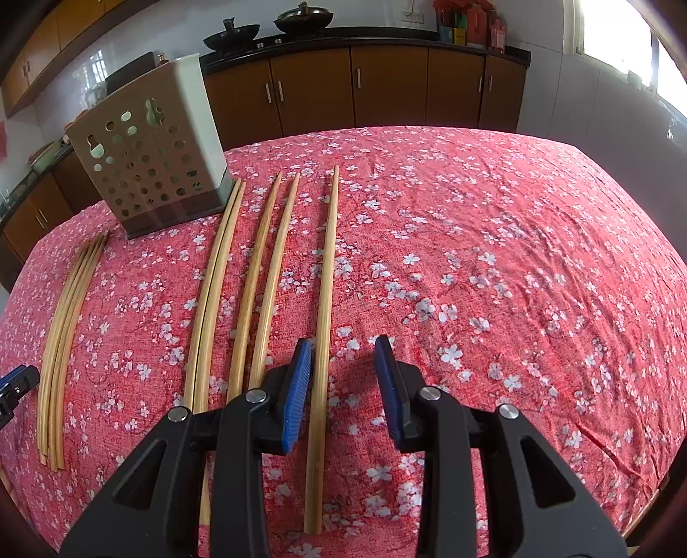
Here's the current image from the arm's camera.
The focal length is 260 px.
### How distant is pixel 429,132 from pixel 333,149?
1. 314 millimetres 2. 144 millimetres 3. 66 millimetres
2

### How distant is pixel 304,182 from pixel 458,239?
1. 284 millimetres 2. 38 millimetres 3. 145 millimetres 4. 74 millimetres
3

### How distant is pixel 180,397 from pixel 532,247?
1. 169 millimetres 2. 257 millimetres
2

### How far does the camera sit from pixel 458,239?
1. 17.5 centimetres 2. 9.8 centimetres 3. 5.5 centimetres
1

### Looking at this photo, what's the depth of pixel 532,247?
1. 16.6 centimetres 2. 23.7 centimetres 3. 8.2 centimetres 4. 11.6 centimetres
1

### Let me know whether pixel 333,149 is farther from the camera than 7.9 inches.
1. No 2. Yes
2

